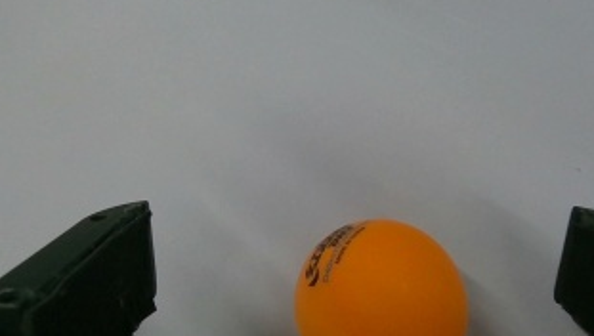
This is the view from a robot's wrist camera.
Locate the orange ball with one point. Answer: x=381, y=304
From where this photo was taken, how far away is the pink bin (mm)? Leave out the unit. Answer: not found
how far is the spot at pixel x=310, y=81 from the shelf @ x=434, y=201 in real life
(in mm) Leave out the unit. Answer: not in view
